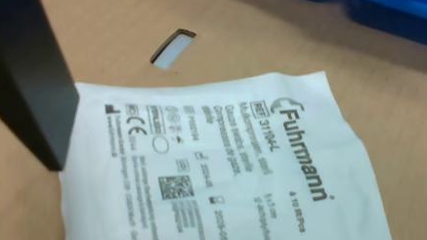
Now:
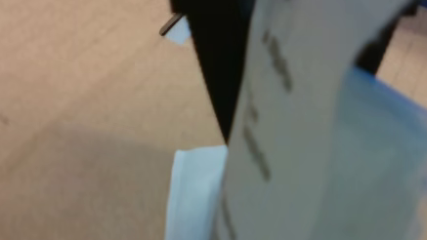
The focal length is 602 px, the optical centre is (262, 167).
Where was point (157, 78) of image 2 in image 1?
hidden
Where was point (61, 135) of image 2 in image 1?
hidden
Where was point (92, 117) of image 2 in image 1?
hidden
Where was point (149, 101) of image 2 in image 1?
hidden
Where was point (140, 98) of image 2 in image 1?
hidden
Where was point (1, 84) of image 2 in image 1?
hidden
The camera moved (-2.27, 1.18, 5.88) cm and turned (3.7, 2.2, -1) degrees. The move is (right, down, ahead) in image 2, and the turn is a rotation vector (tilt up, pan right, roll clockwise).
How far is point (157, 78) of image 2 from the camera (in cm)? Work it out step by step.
In image 1: hidden, so can't triangulate
Estimated depth ≈ 15.8 cm
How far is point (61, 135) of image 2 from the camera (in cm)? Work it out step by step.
In image 1: hidden, so can't triangulate
Estimated depth ≈ 13.6 cm
